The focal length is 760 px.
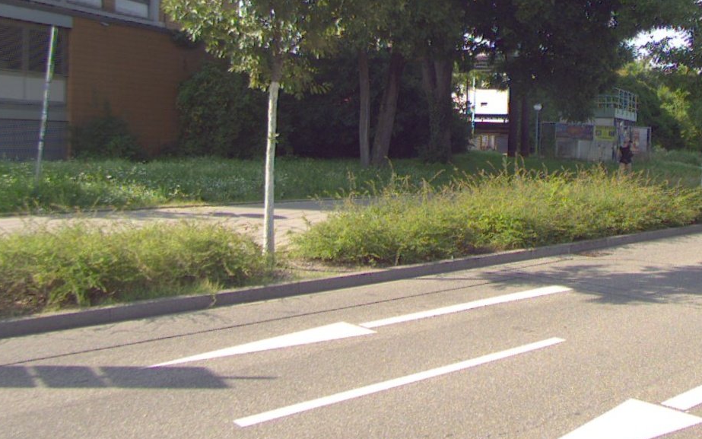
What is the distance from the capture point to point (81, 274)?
23.8 ft

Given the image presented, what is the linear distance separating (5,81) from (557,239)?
18.2 m

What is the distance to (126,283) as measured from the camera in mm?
7565

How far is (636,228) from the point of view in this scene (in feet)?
41.6

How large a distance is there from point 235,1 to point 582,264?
5.46 metres

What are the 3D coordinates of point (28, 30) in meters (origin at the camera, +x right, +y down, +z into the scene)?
(-9.90, -5.65, 23.68)

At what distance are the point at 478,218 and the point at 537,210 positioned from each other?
884 mm

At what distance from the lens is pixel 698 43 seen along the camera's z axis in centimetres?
1511

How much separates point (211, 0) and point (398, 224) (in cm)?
356

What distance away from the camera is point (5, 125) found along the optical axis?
2304 cm

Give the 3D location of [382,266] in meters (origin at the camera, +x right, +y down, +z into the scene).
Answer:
(0.39, 0.53, 8.94)

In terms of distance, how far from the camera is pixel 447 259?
9598 mm

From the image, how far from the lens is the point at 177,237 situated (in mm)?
8005

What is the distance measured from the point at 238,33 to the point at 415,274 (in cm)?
346

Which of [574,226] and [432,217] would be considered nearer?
[432,217]

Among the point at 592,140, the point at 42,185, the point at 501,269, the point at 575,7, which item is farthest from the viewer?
the point at 592,140

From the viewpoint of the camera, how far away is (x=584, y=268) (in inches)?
375

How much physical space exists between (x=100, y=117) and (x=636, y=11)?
659 inches

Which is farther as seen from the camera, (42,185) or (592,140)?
(592,140)

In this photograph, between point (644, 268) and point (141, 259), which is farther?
point (644, 268)

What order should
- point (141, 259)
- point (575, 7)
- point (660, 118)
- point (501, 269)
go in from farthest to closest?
point (660, 118) → point (575, 7) → point (501, 269) → point (141, 259)

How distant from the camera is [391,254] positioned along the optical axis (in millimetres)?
9553

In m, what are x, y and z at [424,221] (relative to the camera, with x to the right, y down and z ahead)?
(0.97, 0.02, 9.95)
